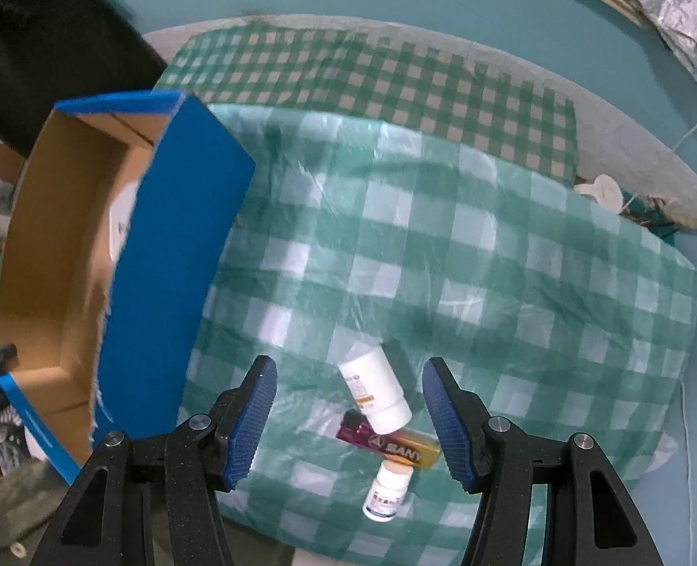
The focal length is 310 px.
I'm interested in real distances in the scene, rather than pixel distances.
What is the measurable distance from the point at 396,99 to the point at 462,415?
0.672 meters

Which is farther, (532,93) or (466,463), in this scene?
(532,93)

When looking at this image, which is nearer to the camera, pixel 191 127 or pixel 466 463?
pixel 466 463

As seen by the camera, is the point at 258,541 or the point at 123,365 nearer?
the point at 123,365

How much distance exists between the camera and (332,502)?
21.4cm

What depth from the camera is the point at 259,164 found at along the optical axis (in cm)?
24.2

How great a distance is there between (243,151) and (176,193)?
7.7 centimetres

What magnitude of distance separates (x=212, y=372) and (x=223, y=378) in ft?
0.038

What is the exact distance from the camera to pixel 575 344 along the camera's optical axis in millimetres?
200

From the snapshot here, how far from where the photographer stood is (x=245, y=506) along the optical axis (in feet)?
0.728

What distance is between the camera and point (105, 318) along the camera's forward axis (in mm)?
127

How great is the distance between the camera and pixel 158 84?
2.160 feet

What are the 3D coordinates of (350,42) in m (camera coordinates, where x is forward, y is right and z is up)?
(0.581, 0.006, 0.586)

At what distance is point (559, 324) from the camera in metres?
0.204

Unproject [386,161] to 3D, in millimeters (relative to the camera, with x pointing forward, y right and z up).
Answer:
(229, 30, 96)

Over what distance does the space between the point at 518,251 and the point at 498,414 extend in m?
0.129

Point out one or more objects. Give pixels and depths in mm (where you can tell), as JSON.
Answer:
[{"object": "small white bottle", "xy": [389, 490], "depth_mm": 187}, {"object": "white fitting", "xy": [606, 191]}, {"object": "green checked cloth", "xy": [461, 263], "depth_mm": 218}, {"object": "maroon-and-gold box", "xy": [391, 445], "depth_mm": 204}]

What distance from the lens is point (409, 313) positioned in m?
0.221
